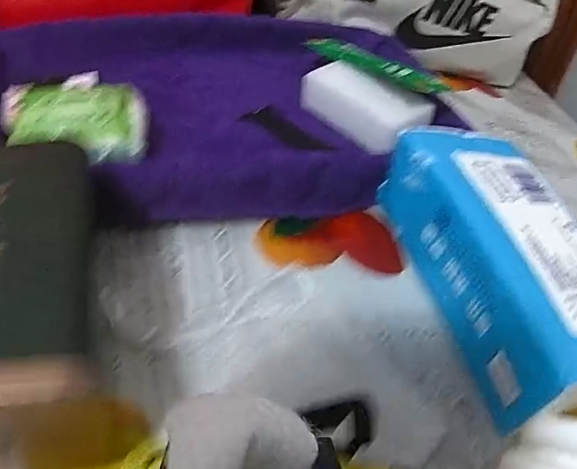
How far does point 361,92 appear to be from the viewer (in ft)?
1.09

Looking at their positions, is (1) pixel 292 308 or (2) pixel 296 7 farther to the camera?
(2) pixel 296 7

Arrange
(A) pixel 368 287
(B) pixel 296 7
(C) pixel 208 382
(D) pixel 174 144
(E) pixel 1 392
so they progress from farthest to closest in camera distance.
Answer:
(B) pixel 296 7 → (D) pixel 174 144 → (A) pixel 368 287 → (C) pixel 208 382 → (E) pixel 1 392

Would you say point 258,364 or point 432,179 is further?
point 432,179

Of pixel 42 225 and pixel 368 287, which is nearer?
pixel 42 225

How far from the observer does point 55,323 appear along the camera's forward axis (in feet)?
0.42

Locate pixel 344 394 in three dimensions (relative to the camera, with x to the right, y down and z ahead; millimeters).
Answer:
(24, 67, 204)

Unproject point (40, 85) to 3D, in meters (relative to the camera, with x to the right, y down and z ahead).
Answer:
(-0.170, -0.112, 0.314)

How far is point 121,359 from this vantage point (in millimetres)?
192

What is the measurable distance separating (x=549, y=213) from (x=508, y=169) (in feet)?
0.11

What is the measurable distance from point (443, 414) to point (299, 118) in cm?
22.1

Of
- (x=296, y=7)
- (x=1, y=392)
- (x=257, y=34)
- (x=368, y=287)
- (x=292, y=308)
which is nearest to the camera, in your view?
(x=1, y=392)

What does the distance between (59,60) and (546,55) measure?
68.0 centimetres

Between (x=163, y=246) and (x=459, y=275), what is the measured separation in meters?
0.14

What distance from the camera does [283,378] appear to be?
203mm

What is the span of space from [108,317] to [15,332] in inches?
3.21

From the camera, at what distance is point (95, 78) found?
335mm

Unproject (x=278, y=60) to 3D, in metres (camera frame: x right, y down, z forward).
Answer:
(-0.006, -0.149, 0.410)

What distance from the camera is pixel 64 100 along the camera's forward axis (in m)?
0.25

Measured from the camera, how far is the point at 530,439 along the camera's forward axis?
18.7 cm

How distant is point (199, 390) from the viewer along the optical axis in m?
0.19

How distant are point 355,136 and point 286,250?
0.390 feet

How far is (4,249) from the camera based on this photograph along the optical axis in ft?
0.47
